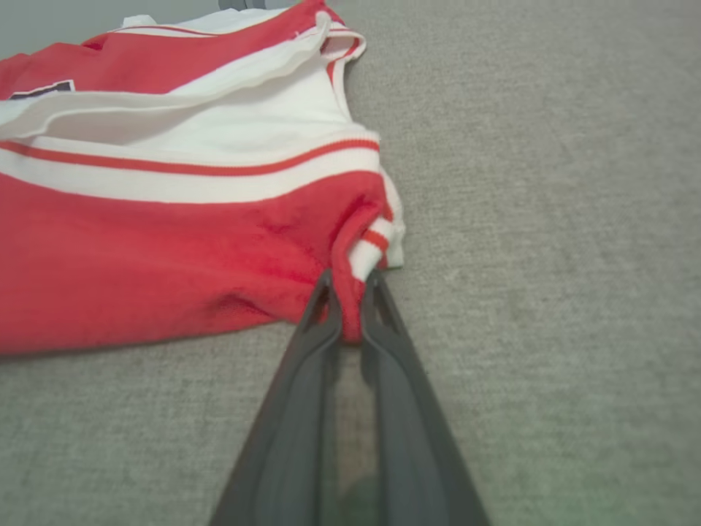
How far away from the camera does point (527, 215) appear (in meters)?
0.103

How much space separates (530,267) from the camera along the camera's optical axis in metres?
0.093

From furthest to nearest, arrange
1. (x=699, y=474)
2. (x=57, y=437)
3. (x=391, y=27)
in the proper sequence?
(x=391, y=27), (x=57, y=437), (x=699, y=474)

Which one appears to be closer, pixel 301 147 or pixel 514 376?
pixel 514 376

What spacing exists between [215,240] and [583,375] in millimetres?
101

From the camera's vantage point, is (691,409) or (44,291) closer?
(691,409)

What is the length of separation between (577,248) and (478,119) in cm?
6.3

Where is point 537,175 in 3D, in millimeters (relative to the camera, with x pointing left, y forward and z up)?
(-59, 111, 28)

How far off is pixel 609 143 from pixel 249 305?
0.410ft

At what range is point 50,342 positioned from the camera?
98 mm

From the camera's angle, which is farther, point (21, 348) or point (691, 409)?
point (21, 348)

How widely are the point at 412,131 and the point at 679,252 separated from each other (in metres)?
0.090

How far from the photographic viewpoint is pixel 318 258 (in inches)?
3.95

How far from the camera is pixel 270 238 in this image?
4.12 inches

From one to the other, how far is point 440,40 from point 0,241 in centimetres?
19.9

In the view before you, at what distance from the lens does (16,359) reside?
0.103 meters

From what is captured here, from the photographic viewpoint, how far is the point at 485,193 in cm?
11.0

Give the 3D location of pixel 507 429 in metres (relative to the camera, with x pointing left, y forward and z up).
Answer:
(-0.033, 0.074, -0.035)

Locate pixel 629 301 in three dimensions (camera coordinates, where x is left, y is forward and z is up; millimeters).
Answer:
(-68, 85, -9)

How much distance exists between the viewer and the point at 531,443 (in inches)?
2.84

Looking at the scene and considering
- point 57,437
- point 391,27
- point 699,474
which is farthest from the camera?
point 391,27

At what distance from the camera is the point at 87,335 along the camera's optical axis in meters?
0.097

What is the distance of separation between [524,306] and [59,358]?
12.8 cm
